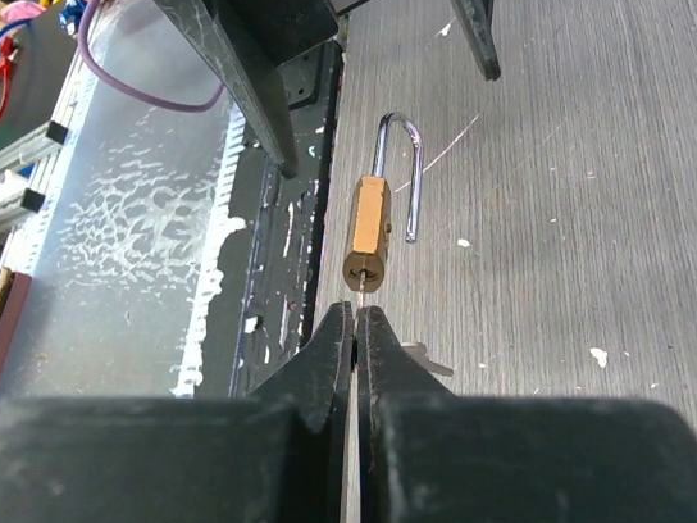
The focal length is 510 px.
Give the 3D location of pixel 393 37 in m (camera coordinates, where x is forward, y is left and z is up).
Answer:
(0.430, -0.039, 0.193)

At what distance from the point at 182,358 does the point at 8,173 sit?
579 mm

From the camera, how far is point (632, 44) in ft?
0.992

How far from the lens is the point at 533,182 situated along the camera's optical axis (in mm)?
309

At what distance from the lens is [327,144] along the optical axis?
436 mm

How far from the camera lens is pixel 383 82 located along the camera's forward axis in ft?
1.370

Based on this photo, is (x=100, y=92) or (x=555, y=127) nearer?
(x=555, y=127)

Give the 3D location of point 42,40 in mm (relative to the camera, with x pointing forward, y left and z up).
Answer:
(1087, 657, 476)

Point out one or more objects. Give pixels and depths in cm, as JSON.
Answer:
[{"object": "small brass padlock", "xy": [368, 231], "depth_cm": 14.2}, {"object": "key", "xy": [367, 286], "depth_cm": 15.1}]

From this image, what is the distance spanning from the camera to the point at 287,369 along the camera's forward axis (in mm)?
95

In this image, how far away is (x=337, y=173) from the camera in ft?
1.349

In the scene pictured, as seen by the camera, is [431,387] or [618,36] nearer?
[431,387]

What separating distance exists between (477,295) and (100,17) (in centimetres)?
89.3

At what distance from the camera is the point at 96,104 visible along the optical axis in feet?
2.446

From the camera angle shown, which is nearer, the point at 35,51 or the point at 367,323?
the point at 367,323

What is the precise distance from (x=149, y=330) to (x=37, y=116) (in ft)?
2.224

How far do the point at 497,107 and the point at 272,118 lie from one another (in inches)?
7.77

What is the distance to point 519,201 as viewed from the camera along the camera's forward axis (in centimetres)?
31.0
